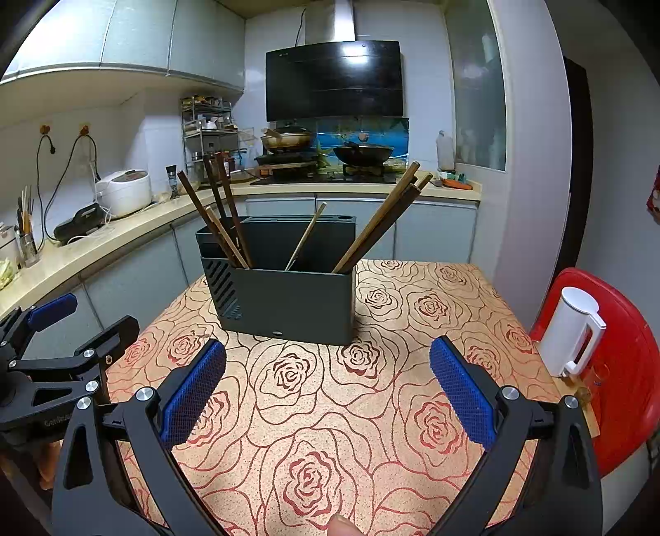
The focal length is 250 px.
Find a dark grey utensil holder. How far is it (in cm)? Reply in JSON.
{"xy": [308, 304], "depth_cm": 31.9}
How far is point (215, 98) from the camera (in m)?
1.245
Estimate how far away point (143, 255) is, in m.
0.692
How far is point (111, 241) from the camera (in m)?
0.545
